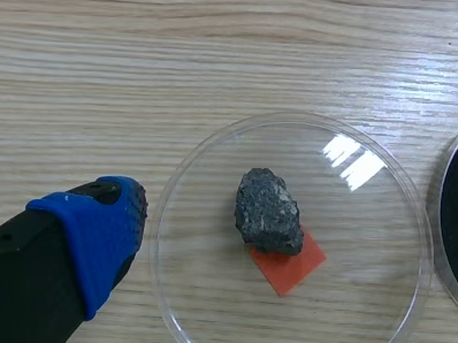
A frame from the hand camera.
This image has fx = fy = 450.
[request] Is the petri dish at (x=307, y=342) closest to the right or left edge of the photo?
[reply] Right.
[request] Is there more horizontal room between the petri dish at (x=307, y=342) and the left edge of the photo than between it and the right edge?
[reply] Yes.
